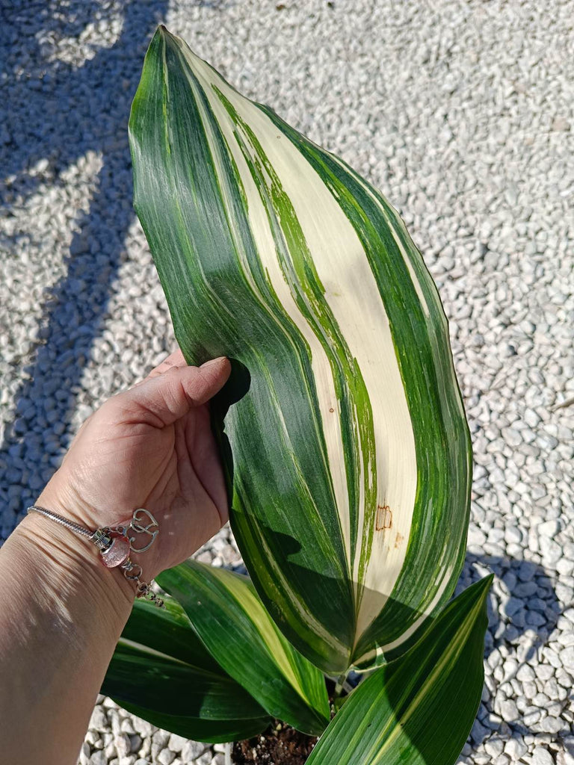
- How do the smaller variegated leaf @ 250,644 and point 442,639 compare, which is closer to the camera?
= point 442,639
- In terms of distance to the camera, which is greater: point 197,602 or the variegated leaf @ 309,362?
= point 197,602
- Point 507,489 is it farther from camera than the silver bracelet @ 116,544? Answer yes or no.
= yes
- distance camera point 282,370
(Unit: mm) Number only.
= 454
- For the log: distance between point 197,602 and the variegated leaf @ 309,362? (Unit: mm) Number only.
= 175
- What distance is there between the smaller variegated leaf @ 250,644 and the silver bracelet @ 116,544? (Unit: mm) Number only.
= 113
